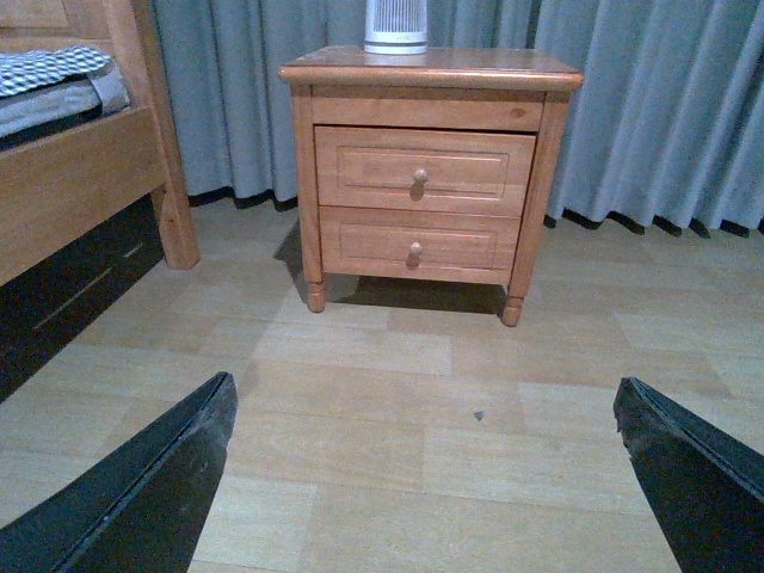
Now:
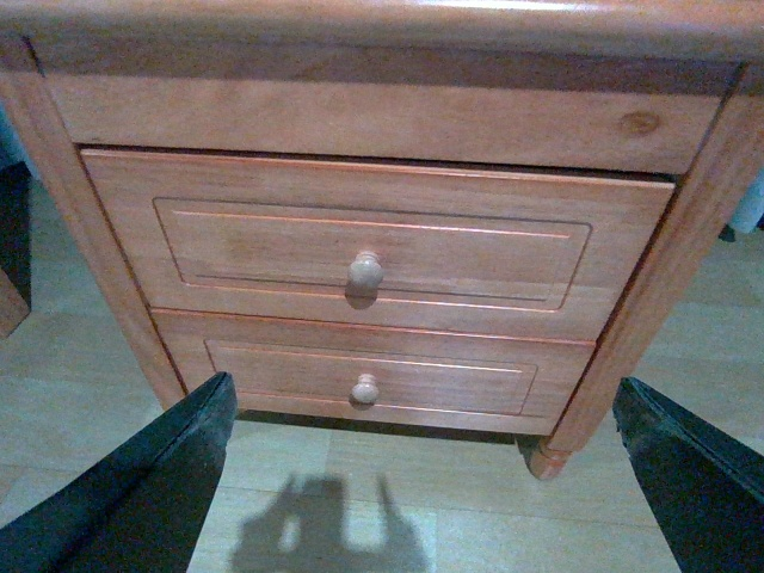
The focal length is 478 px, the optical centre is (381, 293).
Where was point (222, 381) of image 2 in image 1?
on the gripper
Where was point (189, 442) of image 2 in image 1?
on the gripper
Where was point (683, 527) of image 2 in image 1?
on the gripper
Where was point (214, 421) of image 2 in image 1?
on the gripper
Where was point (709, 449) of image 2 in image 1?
on the gripper
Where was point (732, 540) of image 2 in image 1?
on the gripper
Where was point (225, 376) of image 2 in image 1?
on the gripper
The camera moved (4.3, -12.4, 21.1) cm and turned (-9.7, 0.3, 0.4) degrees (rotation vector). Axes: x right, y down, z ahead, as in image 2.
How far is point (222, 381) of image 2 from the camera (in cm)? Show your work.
In image 1: it moves with the camera, so can't triangulate
Depth by eye ~ 9.4 cm
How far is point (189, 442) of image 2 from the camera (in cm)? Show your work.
In image 1: it moves with the camera, so can't triangulate
Depth by eye ~ 8.0 cm
